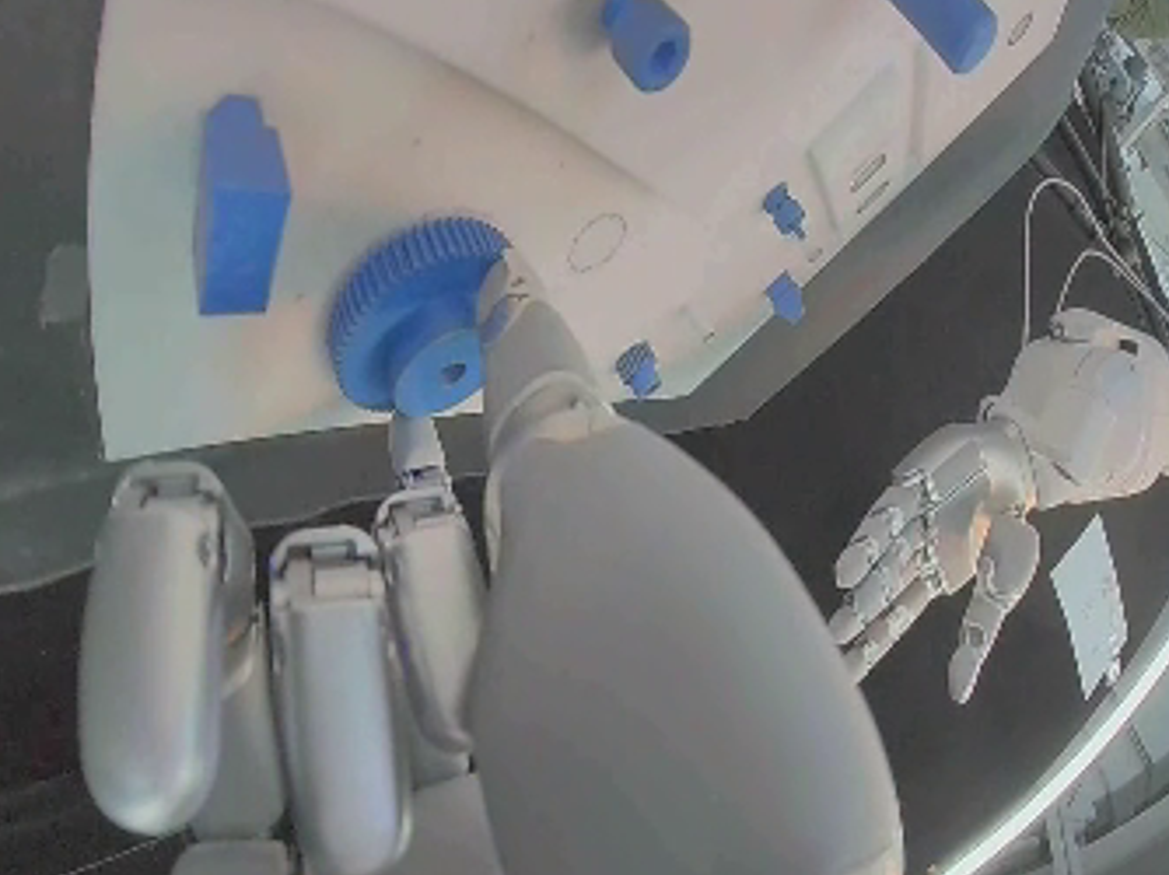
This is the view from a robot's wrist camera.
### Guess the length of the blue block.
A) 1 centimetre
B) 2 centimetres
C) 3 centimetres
C

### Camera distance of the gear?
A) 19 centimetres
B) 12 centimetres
B

